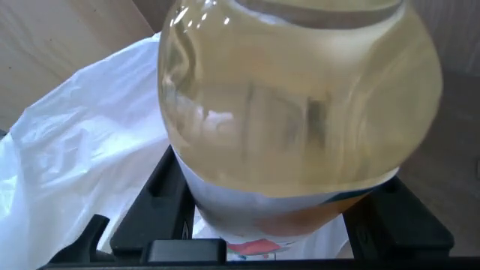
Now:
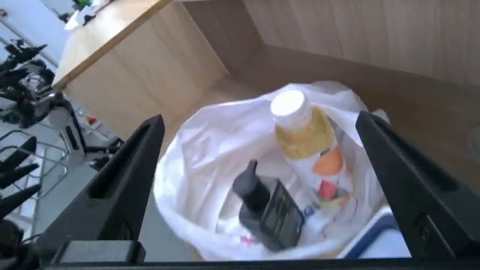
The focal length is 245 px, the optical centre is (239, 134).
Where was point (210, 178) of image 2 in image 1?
[86, 199]
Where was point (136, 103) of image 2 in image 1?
[5, 67]
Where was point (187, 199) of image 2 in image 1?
[37, 239]
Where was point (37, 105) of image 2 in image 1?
out of view
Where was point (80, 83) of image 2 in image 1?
out of view
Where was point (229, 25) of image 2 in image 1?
out of view
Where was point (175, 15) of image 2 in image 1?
out of view
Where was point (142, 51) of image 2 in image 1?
out of view
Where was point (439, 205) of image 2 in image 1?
on the gripper
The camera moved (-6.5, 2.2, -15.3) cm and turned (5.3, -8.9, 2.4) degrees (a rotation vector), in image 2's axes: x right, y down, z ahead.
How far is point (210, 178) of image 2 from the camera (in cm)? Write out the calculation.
In image 1: (86, 199)
Lens distortion: small
Corrected for the turn = (86, 199) rotated by (-5.3, 8.9, -2.4) degrees = (134, 223)
Parallax in x = 134 - 210 = -76 px
Pixels from centre = 134 - 239 = -105 px
Depth = (focal length * move right - pixels from centre * move ahead) / parallax = (245 * (-6.5) - (-105) * (-15.3)) / (-76) = (-1592.5 - 1606.5) / (-76) = -3199 / (-76) = 42.1 cm
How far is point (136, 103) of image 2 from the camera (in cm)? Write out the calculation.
In image 1: (5, 67)
Lens distortion: small
Corrected for the turn = (5, 67) rotated by (-5.3, 8.9, -2.4) degrees = (70, 105)
Parallax in x = 70 - 136 = -66 px
Pixels from centre = 70 - 239 = -169 px
Depth = (focal length * move right - pixels from centre * move ahead) / parallax = (245 * (-6.5) - (-169) * (-15.3)) / (-66) = (-1592.5 - 2585.7) / (-66) = -4178.2 / (-66) = 63.3 cm
